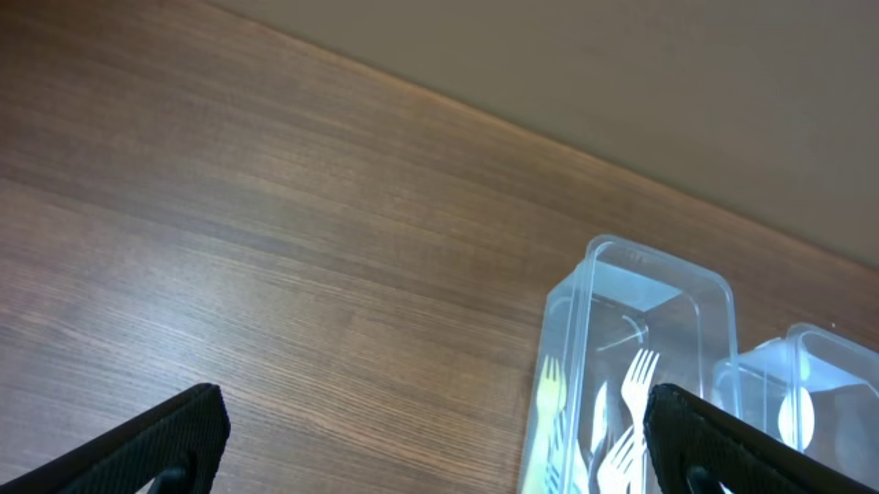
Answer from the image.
gripper lateral delta to the white fork at x=639, y=376 (mm):
right 191
TCP to the white fork at x=639, y=376 along tool axis (mm):
257
